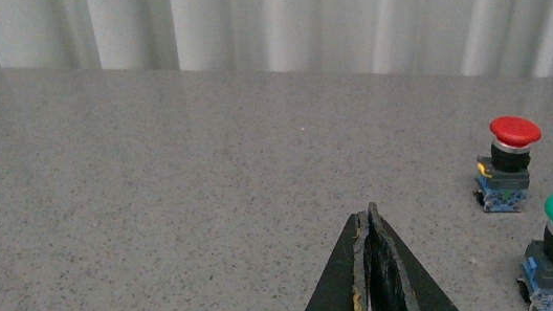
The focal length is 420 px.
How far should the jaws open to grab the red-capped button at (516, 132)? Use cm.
3.7 centimetres

